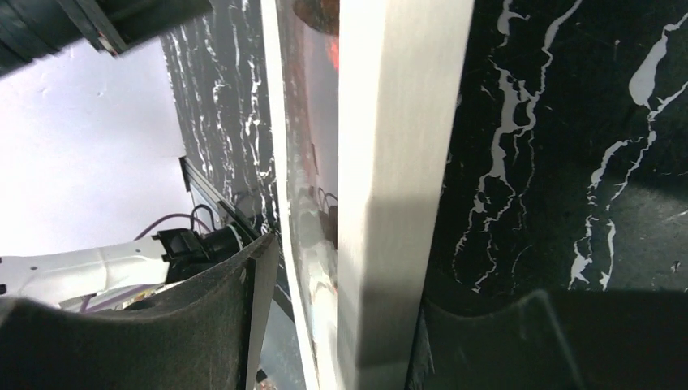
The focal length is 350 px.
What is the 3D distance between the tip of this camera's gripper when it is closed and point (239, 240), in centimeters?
51.7

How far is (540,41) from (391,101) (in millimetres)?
153

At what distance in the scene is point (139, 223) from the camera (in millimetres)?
839

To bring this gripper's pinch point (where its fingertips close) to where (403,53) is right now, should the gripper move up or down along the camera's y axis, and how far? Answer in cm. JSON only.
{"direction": "up", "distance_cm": 4.2}

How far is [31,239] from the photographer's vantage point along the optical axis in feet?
2.32

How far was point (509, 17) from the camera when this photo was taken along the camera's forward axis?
0.589ft

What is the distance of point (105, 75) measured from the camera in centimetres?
66.2

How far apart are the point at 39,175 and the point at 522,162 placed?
0.83 m

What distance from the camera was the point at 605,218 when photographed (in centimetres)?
17.5

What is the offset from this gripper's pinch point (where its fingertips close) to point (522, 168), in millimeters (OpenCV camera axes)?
(110, -35, 51)

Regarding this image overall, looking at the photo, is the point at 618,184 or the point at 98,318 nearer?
the point at 98,318

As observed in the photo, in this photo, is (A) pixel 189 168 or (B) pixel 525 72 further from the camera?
(A) pixel 189 168

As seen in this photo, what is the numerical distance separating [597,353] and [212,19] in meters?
0.53

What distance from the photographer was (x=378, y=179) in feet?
0.23

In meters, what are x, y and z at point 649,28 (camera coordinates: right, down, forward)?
(0.123, -0.069, 0.141)

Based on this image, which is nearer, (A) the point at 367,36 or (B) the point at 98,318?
(B) the point at 98,318

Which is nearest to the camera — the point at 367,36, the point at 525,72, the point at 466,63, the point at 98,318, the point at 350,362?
the point at 98,318

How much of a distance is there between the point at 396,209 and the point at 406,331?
3.4 cm

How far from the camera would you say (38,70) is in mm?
599

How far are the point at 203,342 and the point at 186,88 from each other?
67.5 centimetres

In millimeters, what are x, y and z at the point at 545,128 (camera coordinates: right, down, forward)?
(106, -37, 183)

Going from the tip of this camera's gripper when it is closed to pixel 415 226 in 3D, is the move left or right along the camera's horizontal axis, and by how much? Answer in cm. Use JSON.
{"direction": "right", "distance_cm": 2.3}

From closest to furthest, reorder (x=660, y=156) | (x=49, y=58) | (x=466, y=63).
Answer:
1. (x=660, y=156)
2. (x=466, y=63)
3. (x=49, y=58)

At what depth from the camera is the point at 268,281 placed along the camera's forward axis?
134mm

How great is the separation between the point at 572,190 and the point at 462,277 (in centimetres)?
10.7

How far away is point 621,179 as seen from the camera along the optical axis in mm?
164

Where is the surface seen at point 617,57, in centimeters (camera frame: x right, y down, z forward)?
(11.9, -6.1, 15.1)
